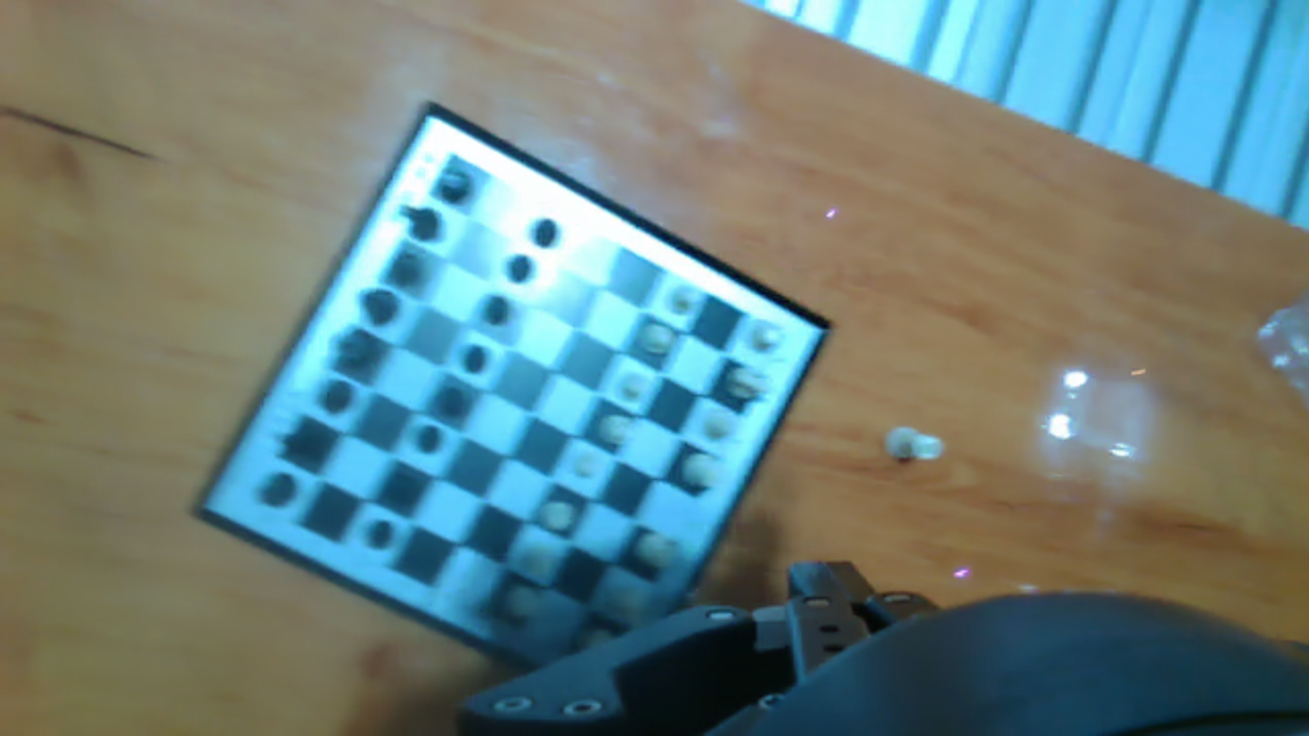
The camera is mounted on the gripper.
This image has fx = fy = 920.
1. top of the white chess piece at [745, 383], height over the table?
Roughly 1.8 centimeters.
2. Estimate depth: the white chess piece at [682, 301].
Roughly 44.1 centimeters.
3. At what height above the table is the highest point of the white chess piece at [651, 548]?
Roughly 1.6 centimeters.
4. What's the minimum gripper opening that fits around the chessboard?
Roughly 21.5 centimeters.
